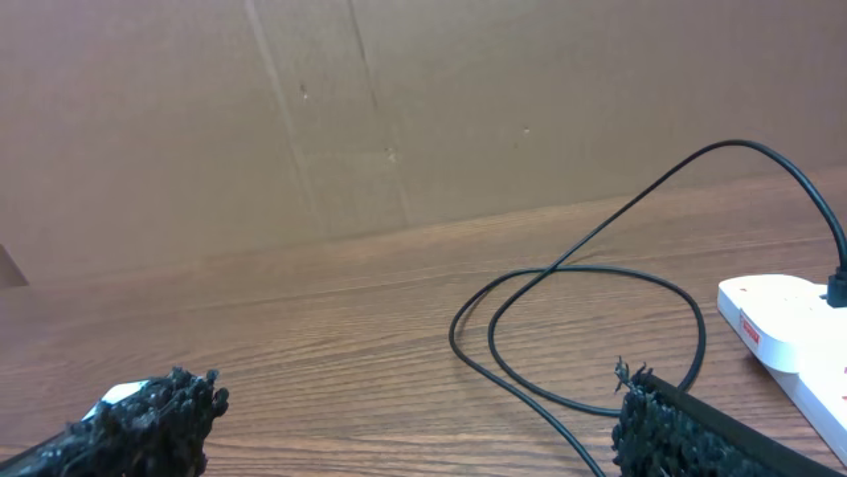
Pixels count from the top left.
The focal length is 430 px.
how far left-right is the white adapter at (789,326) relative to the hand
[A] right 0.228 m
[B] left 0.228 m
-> [A] right 0.228 m
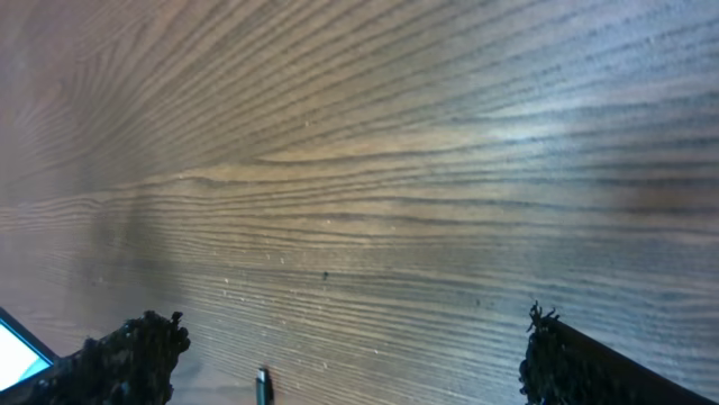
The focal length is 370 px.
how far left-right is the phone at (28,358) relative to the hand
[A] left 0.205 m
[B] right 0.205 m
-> [A] left 0.205 m
